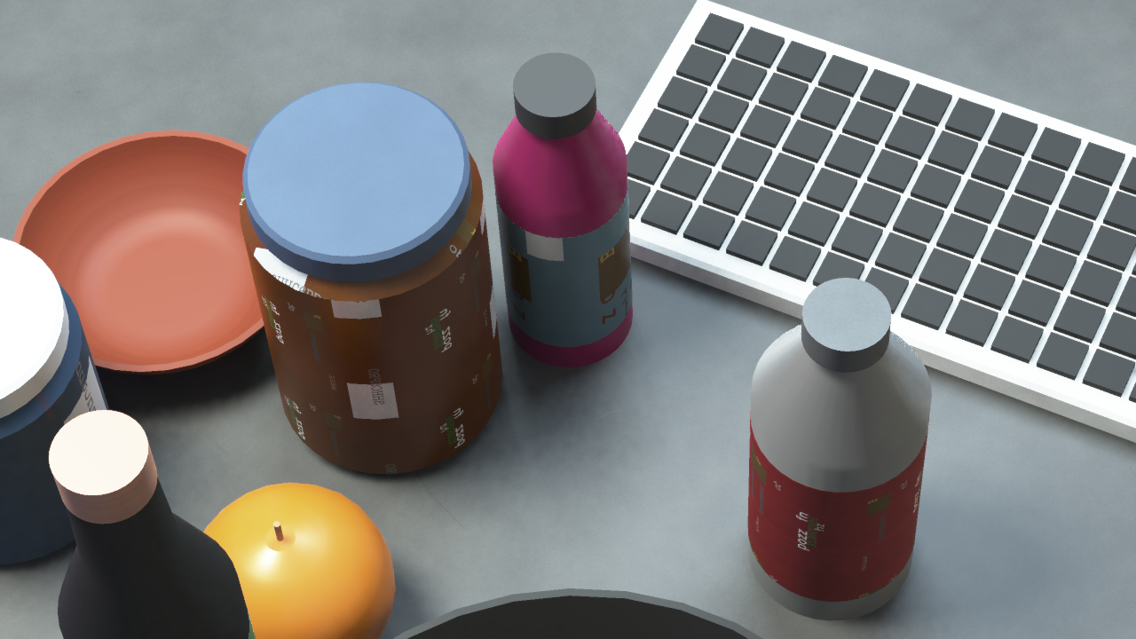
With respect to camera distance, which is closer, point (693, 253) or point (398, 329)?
point (398, 329)

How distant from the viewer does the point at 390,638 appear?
3.531ft

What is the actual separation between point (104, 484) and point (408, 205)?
0.20 m

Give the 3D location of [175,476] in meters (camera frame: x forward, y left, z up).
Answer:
(1.121, 0.155, -0.062)

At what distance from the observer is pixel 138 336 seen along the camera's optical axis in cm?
115.4

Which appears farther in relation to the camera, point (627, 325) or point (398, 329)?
point (627, 325)

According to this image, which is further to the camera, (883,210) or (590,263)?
(883,210)

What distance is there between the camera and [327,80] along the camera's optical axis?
1230mm

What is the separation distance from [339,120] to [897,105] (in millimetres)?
271

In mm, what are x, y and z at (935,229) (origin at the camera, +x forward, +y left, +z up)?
(1154, -149, 37)

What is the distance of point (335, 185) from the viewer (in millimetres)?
1016

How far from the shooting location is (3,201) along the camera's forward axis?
1.20 m

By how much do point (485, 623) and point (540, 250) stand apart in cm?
14.5

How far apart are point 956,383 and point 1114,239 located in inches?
3.50

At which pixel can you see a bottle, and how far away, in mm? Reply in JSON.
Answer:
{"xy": [836, 456], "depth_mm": 980}

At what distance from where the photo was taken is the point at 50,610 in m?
1.09

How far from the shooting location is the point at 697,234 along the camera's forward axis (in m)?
1.16

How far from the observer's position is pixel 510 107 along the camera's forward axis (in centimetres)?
121.7
